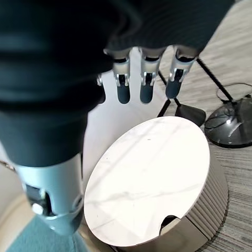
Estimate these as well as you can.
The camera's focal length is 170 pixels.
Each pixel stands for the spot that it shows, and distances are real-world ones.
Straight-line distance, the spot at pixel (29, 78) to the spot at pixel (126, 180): 664 millimeters.
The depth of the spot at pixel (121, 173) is 709 millimeters.
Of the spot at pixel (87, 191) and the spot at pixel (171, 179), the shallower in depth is the spot at pixel (171, 179).
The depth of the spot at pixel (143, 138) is 804 millimeters.
